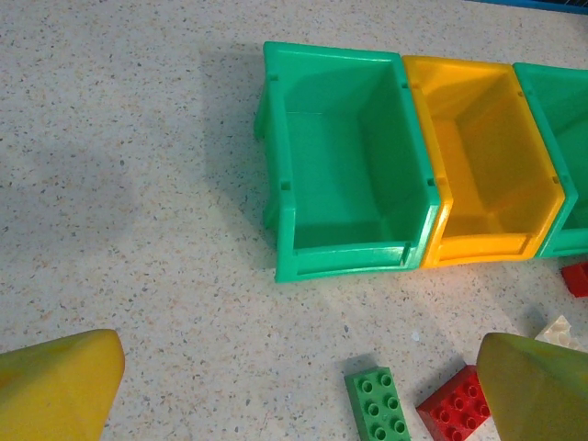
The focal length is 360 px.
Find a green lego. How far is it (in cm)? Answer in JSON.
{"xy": [372, 392], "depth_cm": 26.5}
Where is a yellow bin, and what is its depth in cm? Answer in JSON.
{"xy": [501, 193], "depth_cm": 34.9}
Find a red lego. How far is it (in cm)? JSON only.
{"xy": [574, 273], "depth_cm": 35.1}
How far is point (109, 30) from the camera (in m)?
0.343
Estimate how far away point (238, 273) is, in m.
0.291
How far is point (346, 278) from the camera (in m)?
0.311
